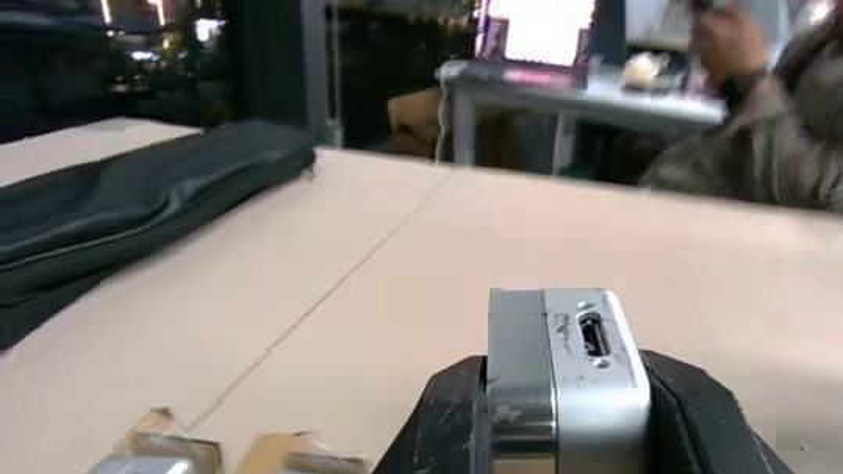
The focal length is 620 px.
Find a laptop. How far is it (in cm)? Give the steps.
Pixel: (534, 28)
Edge pixels: (478, 28), (591, 40)
Size in the image = √((591 - 478)² + (40 - 28)²) = 114 px
Physical size ≈ 25.6 cm
Distance = focal length × physical size / size in the image = 620 × 25.6 / 114 = 139.2 cm
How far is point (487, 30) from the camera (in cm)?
137.7
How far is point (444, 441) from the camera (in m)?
0.069
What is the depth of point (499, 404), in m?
0.080
